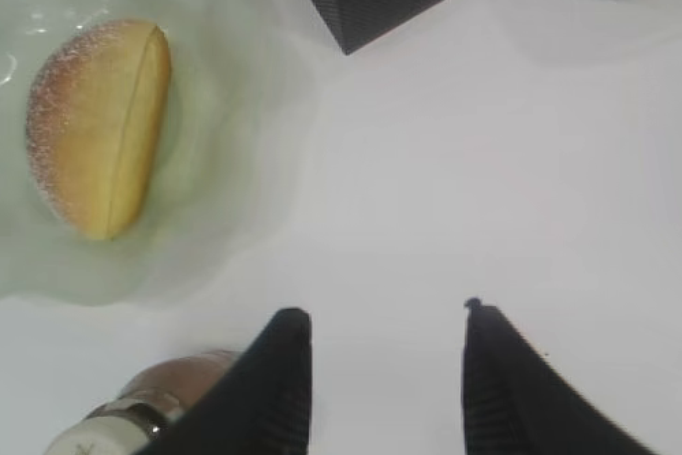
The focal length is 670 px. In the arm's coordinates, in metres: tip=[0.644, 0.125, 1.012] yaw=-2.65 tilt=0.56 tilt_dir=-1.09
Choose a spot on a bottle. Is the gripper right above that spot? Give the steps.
Bottle: pixel (125, 425)
Where the gripper would land: (379, 323)
Offset right in the image ~ -0.094 m
Offset up in the image ~ -0.035 m
Image right, in the arm's axes = (cos(yaw), sin(yaw)) = (cos(-2.65), sin(-2.65)) = (-0.882, -0.472)
Image up, in the arm's axes = (-sin(yaw), cos(yaw)) = (0.472, -0.882)
Move = offset right * image right + offset up * image up = -0.094 * (-0.882, -0.472) + (-0.035) * (0.472, -0.882) = (0.066, 0.075) m
Target = tip + move = (0.644, 0.125) + (0.066, 0.075) = (0.710, 0.200) m
Distance to move = sqrt(0.066**2 + 0.075**2) = 0.100 m
Lined up (within 0.02 m)? 0.100 >= 0.02, so no
